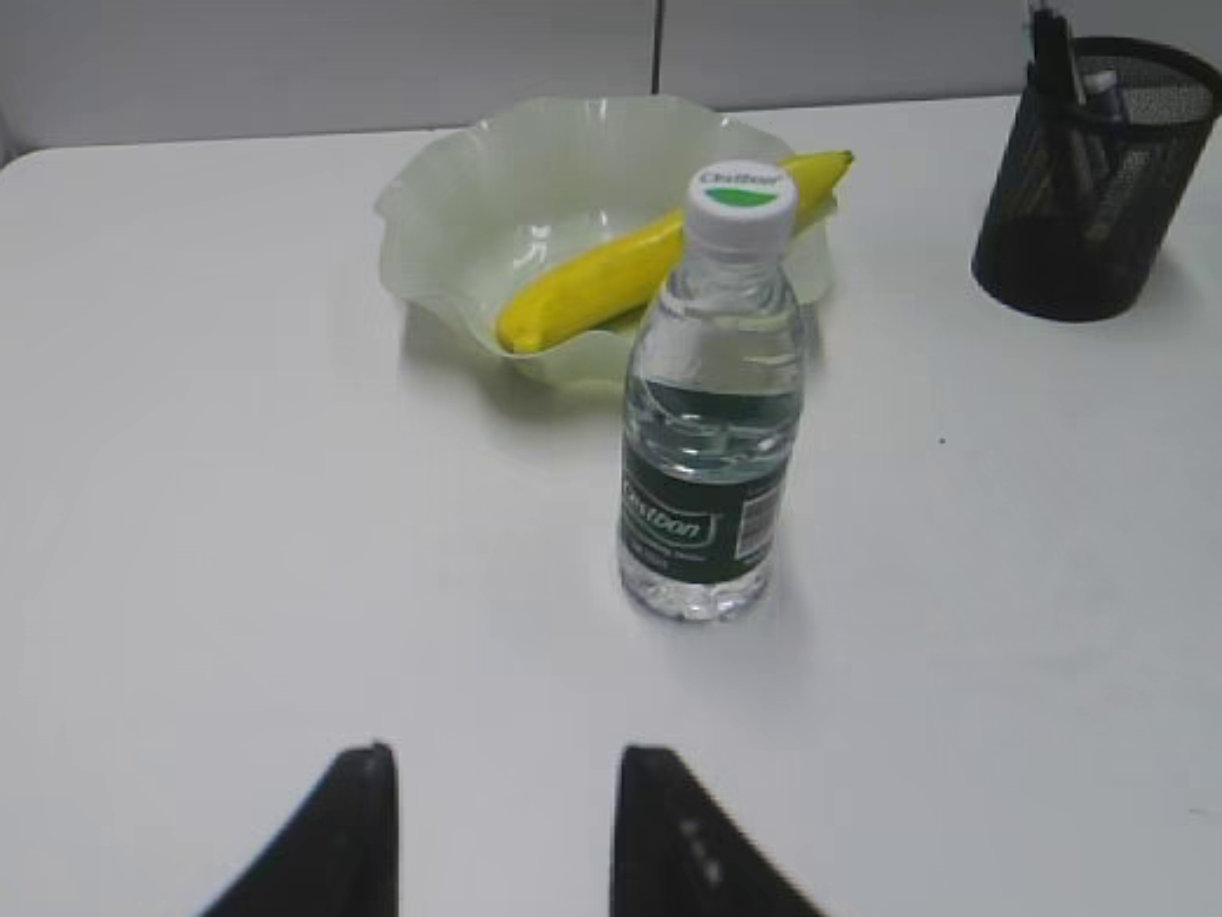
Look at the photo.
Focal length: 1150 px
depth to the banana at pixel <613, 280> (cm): 53.7
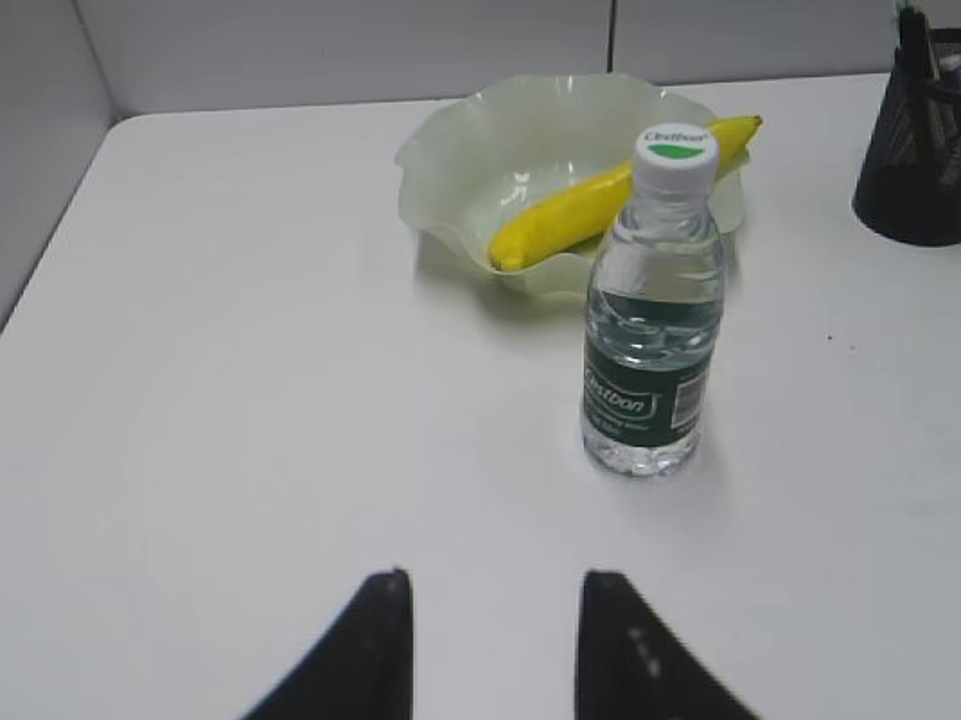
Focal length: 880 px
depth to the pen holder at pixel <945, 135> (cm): 50.2
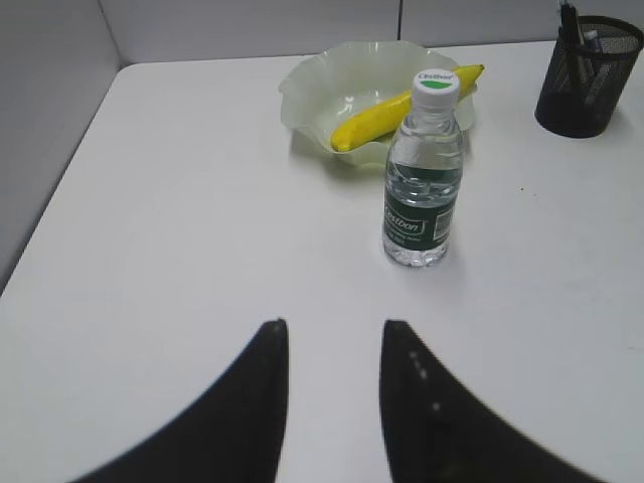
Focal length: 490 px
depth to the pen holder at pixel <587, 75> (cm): 50.2
